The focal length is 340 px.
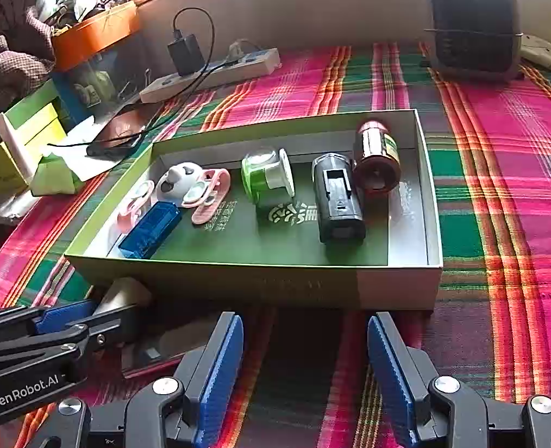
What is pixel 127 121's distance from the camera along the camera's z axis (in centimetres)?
44.6

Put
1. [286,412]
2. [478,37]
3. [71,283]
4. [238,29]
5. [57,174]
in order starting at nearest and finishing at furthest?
[286,412] < [71,283] < [478,37] < [57,174] < [238,29]

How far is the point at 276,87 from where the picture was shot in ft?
1.383

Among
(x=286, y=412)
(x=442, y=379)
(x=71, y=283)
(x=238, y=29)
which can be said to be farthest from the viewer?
(x=238, y=29)

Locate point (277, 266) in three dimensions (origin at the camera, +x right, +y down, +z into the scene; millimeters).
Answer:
(1, 19, 150)

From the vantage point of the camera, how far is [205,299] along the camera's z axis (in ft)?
0.625

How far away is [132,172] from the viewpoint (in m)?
0.281

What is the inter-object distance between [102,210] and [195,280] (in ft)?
0.414

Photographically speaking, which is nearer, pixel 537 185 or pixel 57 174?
pixel 537 185

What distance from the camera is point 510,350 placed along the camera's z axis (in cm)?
11.9

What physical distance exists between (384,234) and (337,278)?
0.203ft

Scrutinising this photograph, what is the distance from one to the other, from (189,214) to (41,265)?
0.185 m

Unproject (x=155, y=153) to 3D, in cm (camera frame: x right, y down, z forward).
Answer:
(-11.8, -6.9, 30.8)

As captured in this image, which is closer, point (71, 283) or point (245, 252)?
point (245, 252)

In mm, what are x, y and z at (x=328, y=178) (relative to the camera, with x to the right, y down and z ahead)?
(34, -30, 211)

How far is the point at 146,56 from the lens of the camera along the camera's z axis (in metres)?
0.690

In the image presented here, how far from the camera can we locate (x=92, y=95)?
0.618 metres

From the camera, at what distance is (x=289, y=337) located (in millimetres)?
163

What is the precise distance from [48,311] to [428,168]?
240 mm

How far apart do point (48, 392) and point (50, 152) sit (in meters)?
0.357

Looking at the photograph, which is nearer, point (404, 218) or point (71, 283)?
point (404, 218)

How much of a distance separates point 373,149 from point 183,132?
0.259 meters

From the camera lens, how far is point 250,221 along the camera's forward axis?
0.232 m
